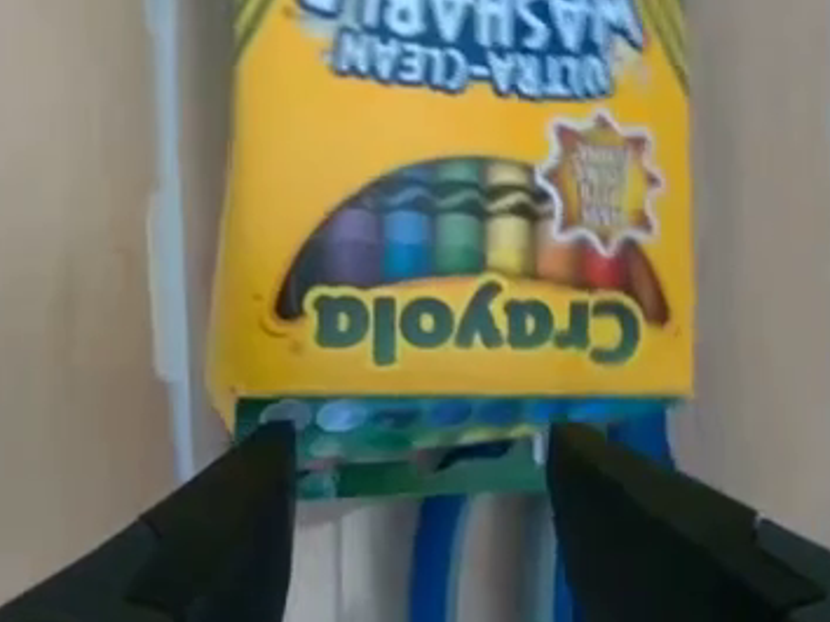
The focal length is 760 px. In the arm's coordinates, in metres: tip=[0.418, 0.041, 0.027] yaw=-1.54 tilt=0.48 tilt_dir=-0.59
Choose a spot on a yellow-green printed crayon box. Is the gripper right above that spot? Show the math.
Yellow-green printed crayon box: pixel (456, 151)
Where the gripper would land: (403, 457)
Gap right in the image ≈ 0.003 m
Gap up in the image ≈ 0.046 m
Image right, in the arm's axes = (cos(yaw), sin(yaw)) = (cos(-1.54), sin(-1.54)) = (0.031, -1.000)
Image up, in the arm's axes = (-sin(yaw), cos(yaw)) = (1.000, 0.031)
Move = gap right × image right + gap up × image up = 0.003 × (0.031, -1.000) + 0.046 × (1.000, 0.031) = (0.046, -0.002) m
Goal = tip + move = (0.418, 0.041) + (0.046, -0.002) = (0.464, 0.039) m
Distance to move = √(0.046² + (-0.002)²) = 0.046 m
Lined up (within 0.02 m)? 0.046 ≥ 0.02, so no
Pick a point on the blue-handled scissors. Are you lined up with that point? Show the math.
Blue-handled scissors: pixel (493, 597)
Where the gripper would land: (403, 457)
Gap right in the image ≈ 0.029 m
Gap up in the image ≈ -0.032 m
Image right, in the arm's axes = (cos(yaw), sin(yaw)) = (cos(-1.54), sin(-1.54)) = (0.031, -1.000)
Image up, in the arm's axes = (-sin(yaw), cos(yaw)) = (1.000, 0.031)
Move = gap right × image right + gap up × image up = 0.029 × (0.031, -1.000) + (-0.032) × (1.000, 0.031) = (-0.031, -0.030) m
Goal = tip + move = (0.418, 0.041) + (-0.031, -0.030) = (0.387, 0.011) m
Distance to move = √((-0.031)² + (-0.030)²) = 0.043 m
Lined up (within 0.02 m)? 0.043 ≥ 0.02, so no
